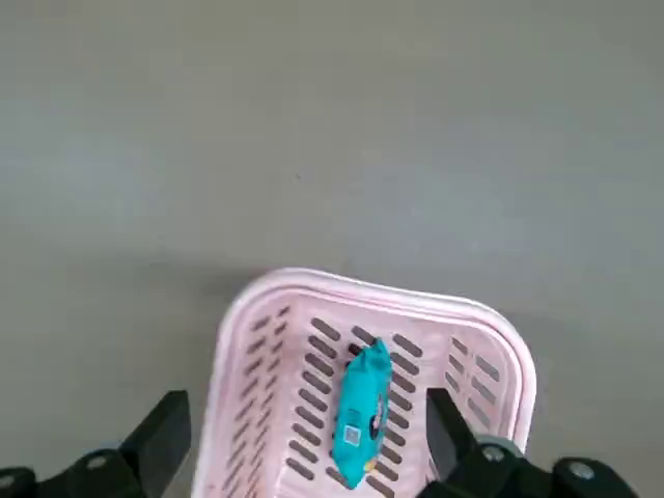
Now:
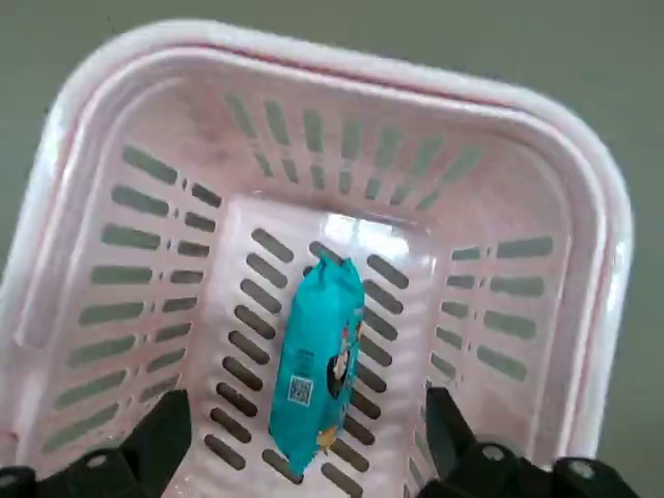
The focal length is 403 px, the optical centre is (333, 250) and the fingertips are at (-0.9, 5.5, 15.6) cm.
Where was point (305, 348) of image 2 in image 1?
[353, 408]
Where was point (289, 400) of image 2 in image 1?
[345, 442]
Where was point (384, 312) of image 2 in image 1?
[406, 374]
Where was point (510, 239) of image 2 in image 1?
[482, 357]
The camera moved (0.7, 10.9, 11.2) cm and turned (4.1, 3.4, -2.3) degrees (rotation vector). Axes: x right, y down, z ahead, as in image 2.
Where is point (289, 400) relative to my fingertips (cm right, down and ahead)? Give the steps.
In image 1: (345, 442)
Lens distortion: small
With the camera's turn undone = (345, 442) rotated by (-4.1, -3.4, 2.3) degrees = (312, 479)
Parallax in y = 479 - 400 = 79 px
Pixels from centre = 479 - 250 = 229 px
Depth = (focal length × move down - pixels from centre × move ahead) / parallax = (403 × 10.9 - 229 × 11.2) / 79 = (4392.7 - 2564.8) / 79 = 1827.9 / 79 = 23.1 cm
Right of the camera = (x - centre x) × depth / focal length = (289 - 333) × 23.1 / 403 = -2.5 cm
Down from the camera = (y - centre y) × depth / focal length = (400 - 250) × 23.1 / 403 = 8.6 cm
Offset = (right, down, depth) - fingertips = (-2.5, 8.6, 23.1) - (-0.9, 5.5, 15.6) = (-1.6, 3.1, 7.5) cm
Between the fingers? no
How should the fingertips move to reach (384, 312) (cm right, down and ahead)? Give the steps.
In image 1: (406, 374)
Lens distortion: small
With the camera's turn undone = (406, 374) rotated by (-4.1, -3.4, 2.3) degrees = (377, 408)
Parallax in y = 408 - 312 = 96 px
Pixels from centre = 408 - 250 = 158 px
Depth = (focal length × move down - pixels from centre × move ahead) / parallax = (403 × 10.9 - 158 × 11.2) / 96 = (4392.7 - 1769.6) / 96 = 2623.1 / 96 = 27.3 cm
Right of the camera = (x - centre x) × depth / focal length = (384 - 333) × 27.3 / 403 = 3.5 cm
Down from the camera = (y - centre y) × depth / focal length = (312 - 250) × 27.3 / 403 = 4.2 cm
Offset = (right, down, depth) - fingertips = (3.5, 4.2, 27.3) - (-0.9, 5.5, 15.6) = (4.4, -1.3, 11.7) cm
Between the fingers? no
